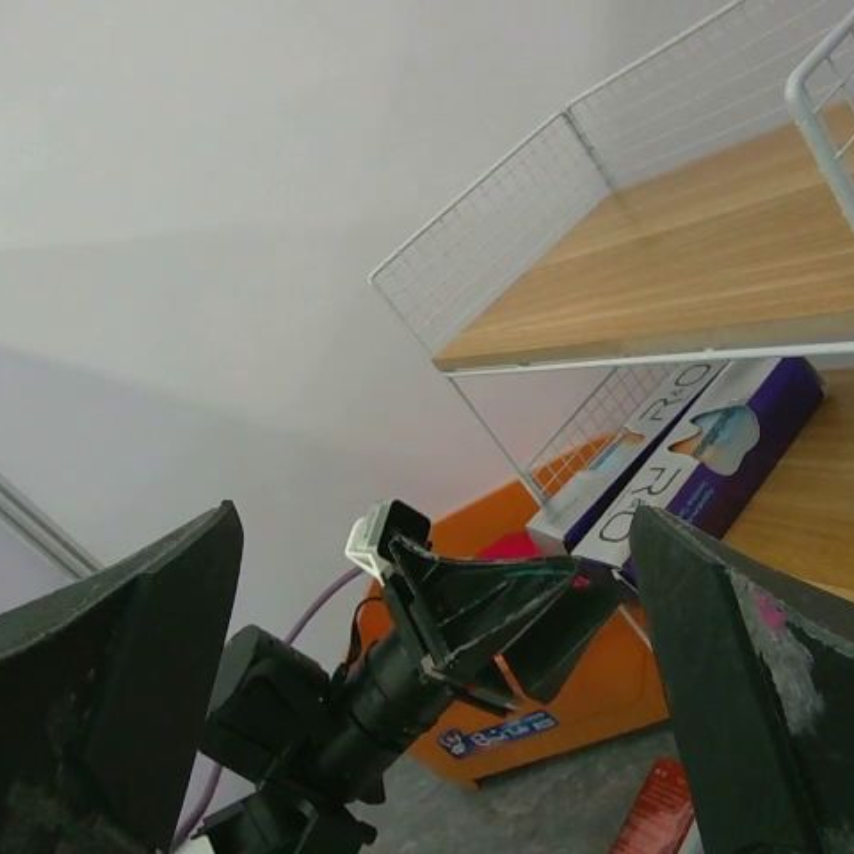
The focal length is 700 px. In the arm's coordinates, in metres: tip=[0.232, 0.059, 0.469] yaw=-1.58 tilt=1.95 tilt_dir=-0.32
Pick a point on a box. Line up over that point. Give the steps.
Box: pixel (721, 452)
Spot straight below the gripper: (573, 681)
Error right in the image: about 0.077 m
Error up in the image: about 0.238 m
Image right, in the arm's axes = (cos(yaw), sin(yaw)) = (cos(-1.58), sin(-1.58)) = (-0.009, -1.000)
Image up, in the arm's axes = (-sin(yaw), cos(yaw)) = (1.000, -0.009)
Move = error right * image right + error up * image up = 0.077 * (-0.009, -1.000) + 0.238 * (1.000, -0.009) = (0.237, -0.079) m
Target = tip + move = (0.232, 0.059) + (0.237, -0.079) = (0.469, -0.020) m
Distance to move = sqrt(0.237^2 + (-0.079)^2) = 0.250 m
Lined up before moving (within 0.02 m)? 0.250 >= 0.02, so no
